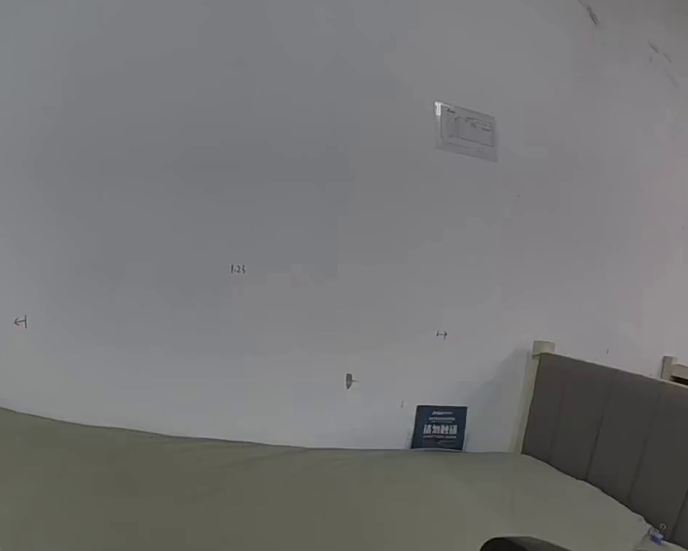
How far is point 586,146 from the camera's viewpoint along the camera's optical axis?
4.580ft

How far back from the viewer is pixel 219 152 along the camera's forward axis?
108.8 cm

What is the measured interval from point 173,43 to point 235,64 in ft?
0.672

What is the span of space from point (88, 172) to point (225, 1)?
0.690 meters

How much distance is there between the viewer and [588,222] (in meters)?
1.375

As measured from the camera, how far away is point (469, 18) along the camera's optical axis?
4.284 ft

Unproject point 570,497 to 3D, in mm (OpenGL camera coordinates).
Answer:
(541, -461, -778)

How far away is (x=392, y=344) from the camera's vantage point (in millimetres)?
1179

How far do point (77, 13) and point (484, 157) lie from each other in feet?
4.519

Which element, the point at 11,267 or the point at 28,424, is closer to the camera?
the point at 28,424

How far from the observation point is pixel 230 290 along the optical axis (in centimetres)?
107.9

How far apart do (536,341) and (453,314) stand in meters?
0.324

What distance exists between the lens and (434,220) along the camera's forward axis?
48.28 inches

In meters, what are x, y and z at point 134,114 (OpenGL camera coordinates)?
(-0.568, 0.482, -1.036)

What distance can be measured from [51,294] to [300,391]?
0.764m

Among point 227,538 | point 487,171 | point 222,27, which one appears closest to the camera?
point 227,538

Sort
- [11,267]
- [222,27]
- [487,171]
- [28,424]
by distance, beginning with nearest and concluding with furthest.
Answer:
[28,424] → [11,267] → [222,27] → [487,171]

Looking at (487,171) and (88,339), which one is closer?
(88,339)

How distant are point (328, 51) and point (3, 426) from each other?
1.405m

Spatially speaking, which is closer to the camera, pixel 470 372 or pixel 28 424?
pixel 28 424

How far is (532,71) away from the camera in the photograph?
4.448 ft

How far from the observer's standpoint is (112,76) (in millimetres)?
1024

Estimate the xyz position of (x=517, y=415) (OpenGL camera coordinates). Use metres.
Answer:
(0.586, -0.426, -1.255)
